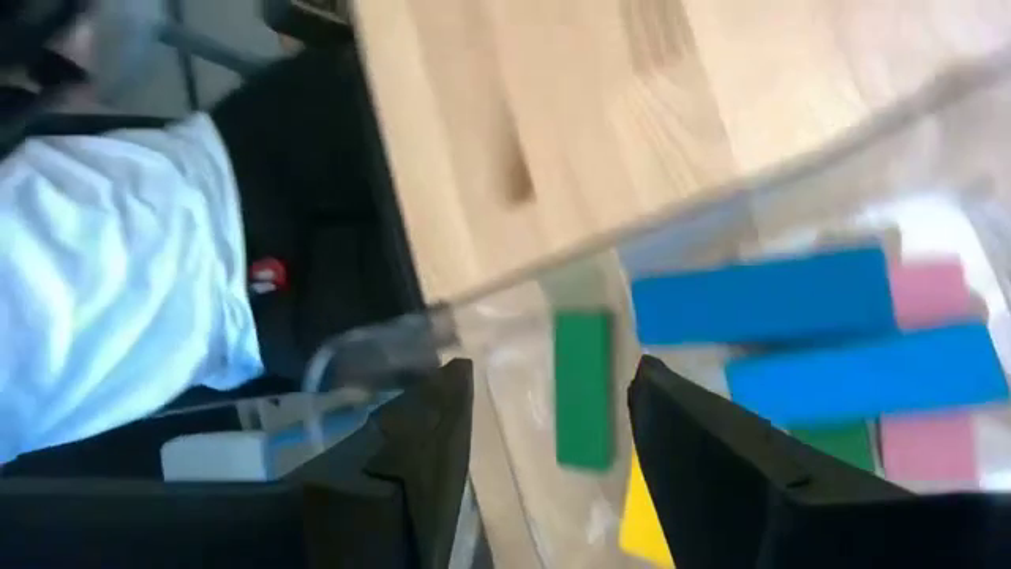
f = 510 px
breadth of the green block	27 mm
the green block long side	76 mm
